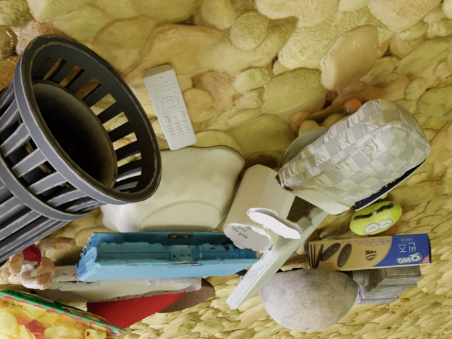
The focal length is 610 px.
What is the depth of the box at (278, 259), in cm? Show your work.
Edges: (321, 209), (228, 306)
Real size ~ 20.9 cm
Size in pixels = sqrt((321 - 228)**2 + (306 - 209)**2) = 134 px
Distance from the camera = focal length * real size / size in pixels = 610 * 20.9 / 134 = 95.1 cm
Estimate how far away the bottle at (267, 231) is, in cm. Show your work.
Edges: (247, 211), (247, 274)
Real size ~ 9.7 cm
Size in pixels = 274 - 211 = 63 px
Distance from the camera = focal length * real size / size in pixels = 610 * 9.7 / 63 = 93.9 cm
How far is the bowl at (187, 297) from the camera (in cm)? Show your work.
Edges: (161, 312), (205, 279)
Real size ~ 9.8 cm
Size in pixels = sqrt((205 - 161)**2 + (312 - 279)**2) = 55 px
Distance from the camera = focal length * real size / size in pixels = 610 * 9.8 / 55 = 108.7 cm
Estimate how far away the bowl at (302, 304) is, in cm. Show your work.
Edges: (259, 293), (357, 293)
Real size ~ 17.5 cm
Size in pixels = 357 - 259 = 98 px
Distance from the camera = focal length * real size / size in pixels = 610 * 17.5 / 98 = 108.9 cm
